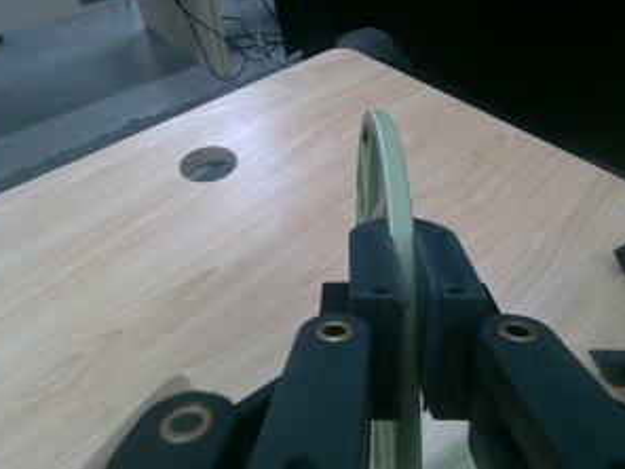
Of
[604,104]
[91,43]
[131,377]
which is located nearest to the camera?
[131,377]

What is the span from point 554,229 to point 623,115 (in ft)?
2.291

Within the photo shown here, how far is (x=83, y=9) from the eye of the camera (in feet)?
4.229

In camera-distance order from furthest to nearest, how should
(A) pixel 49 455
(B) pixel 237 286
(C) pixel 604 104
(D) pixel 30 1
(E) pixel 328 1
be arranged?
(E) pixel 328 1 → (D) pixel 30 1 → (C) pixel 604 104 → (B) pixel 237 286 → (A) pixel 49 455

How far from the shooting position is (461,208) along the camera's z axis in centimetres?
36.4

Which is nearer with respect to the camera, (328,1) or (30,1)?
(30,1)

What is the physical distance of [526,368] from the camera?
0.061 meters

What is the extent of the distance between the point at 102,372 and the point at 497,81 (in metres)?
1.105

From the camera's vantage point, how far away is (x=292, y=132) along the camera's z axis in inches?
17.38

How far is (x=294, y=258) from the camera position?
33.6 centimetres

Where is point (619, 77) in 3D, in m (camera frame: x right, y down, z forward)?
(0.589, -0.302, 0.825)

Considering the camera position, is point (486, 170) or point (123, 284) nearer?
point (123, 284)

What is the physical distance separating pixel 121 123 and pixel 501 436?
1.579m

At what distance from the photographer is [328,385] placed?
6.0 cm

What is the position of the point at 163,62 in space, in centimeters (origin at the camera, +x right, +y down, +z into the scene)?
(-54.4, -63.4, 173.0)

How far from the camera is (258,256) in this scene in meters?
0.340

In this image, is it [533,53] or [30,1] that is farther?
[30,1]

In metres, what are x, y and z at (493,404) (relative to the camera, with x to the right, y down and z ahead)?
(0.028, 0.026, 0.069)

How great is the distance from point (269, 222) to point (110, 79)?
61.16 inches

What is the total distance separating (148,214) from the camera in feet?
1.224

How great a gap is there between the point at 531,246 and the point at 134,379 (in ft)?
0.939

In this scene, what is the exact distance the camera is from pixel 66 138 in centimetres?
142.7

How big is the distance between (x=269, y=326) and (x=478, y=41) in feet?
3.491
